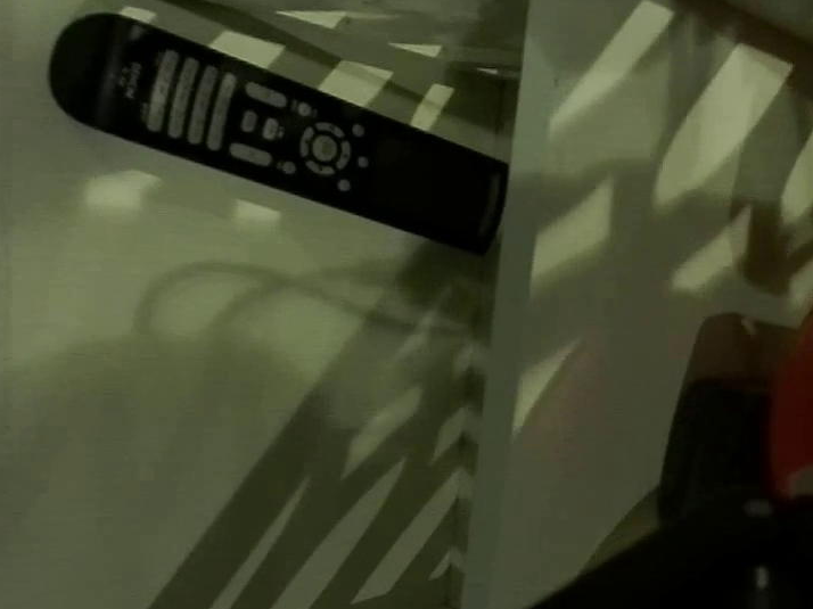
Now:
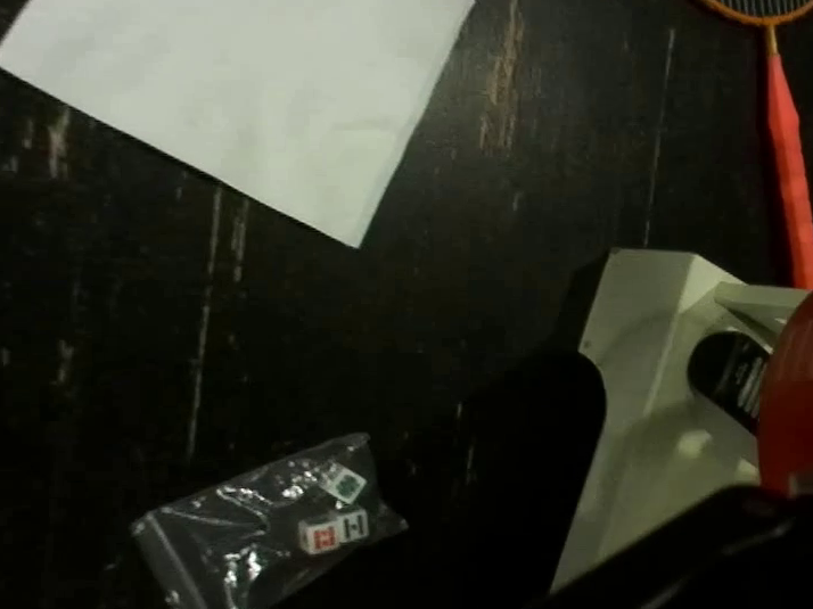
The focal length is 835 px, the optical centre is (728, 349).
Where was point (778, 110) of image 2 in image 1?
out of view
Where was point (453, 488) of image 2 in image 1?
out of view
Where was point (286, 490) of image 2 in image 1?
out of view
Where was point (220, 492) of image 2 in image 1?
out of view
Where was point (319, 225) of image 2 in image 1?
out of view
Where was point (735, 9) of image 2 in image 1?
out of view
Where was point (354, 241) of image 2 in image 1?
out of view
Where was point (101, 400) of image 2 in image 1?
out of view
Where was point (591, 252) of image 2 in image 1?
out of view
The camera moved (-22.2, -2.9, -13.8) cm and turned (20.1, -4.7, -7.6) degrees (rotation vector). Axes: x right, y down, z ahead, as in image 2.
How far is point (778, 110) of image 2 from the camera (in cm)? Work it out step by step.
Same point in image 1: out of view, so can't triangulate
Estimated depth: about 68.9 cm
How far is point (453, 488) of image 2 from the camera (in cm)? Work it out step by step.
Same point in image 1: out of view, so can't triangulate
Estimated depth: about 53.2 cm
